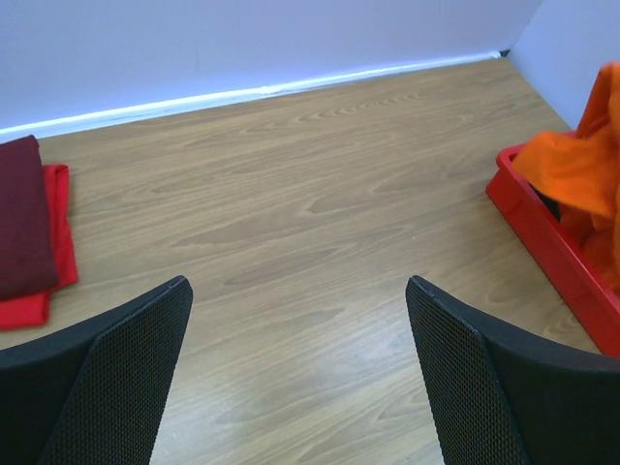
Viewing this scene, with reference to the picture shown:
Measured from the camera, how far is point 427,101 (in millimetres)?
697

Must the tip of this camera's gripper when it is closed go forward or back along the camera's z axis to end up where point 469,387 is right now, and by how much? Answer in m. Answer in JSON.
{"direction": "back", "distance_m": 0.058}

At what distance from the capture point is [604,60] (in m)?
0.667

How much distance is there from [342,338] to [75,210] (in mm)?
385

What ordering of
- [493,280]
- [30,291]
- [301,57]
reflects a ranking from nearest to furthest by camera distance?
1. [30,291]
2. [493,280]
3. [301,57]

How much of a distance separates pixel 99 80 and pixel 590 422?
2.145 feet

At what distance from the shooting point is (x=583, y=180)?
43.4cm

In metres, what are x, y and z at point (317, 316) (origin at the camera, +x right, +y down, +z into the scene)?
(0.006, 0.098, 0.468)

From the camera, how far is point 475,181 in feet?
2.009

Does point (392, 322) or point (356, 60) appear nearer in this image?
point (392, 322)

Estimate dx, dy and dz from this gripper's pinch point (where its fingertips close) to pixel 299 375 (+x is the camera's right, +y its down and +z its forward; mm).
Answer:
(-8, 139, 283)

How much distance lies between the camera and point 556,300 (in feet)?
1.712

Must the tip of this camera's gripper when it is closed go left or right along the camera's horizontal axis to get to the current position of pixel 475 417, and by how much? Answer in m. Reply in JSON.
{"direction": "right", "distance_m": 0.045}

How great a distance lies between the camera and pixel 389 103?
26.80 inches

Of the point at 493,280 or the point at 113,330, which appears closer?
the point at 113,330

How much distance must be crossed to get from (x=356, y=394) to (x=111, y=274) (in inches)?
12.79

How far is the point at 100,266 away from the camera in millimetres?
464

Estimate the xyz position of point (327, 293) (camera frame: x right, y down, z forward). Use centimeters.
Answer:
(2.0, 7.1, 48.5)

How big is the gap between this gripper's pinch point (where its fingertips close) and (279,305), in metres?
0.329

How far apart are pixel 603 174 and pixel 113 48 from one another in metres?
0.637

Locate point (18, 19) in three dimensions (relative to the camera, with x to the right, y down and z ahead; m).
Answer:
(-0.349, -0.258, 0.448)

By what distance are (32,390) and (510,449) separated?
90mm

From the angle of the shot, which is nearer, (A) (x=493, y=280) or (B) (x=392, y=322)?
(B) (x=392, y=322)

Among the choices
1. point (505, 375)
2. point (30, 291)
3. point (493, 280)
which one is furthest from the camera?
point (493, 280)

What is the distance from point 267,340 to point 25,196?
0.333 metres

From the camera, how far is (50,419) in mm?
71

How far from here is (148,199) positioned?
51.9 cm
